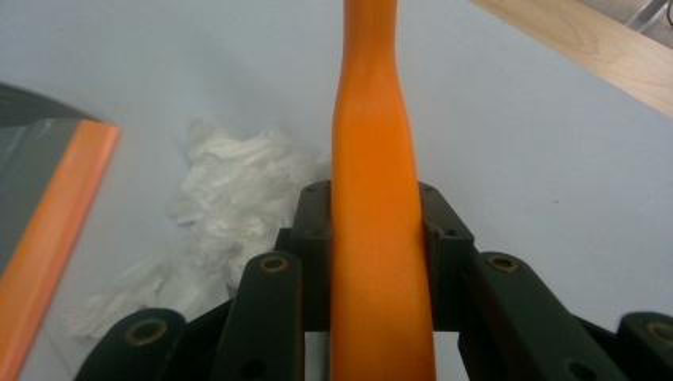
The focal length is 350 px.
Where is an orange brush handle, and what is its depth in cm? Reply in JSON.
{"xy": [381, 318], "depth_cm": 7.3}
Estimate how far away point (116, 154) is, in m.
0.17
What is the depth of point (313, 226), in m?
0.08
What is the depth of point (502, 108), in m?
0.19
